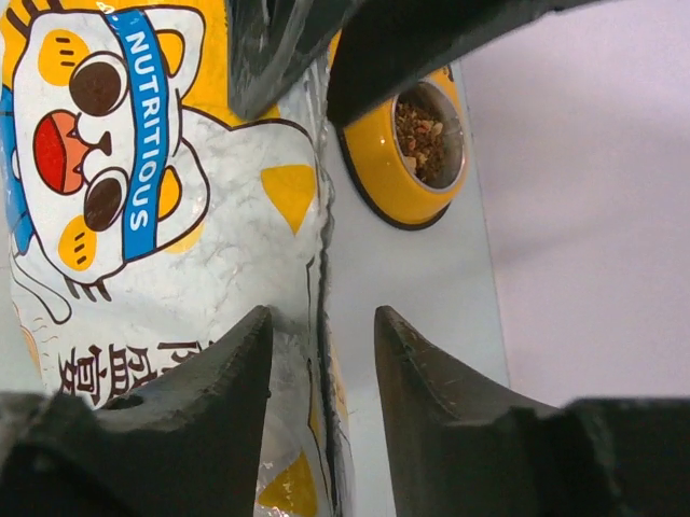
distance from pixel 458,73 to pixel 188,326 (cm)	66.7
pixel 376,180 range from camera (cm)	51.9
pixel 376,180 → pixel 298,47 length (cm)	40.8
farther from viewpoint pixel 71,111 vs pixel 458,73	pixel 458,73
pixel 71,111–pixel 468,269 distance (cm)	55.9
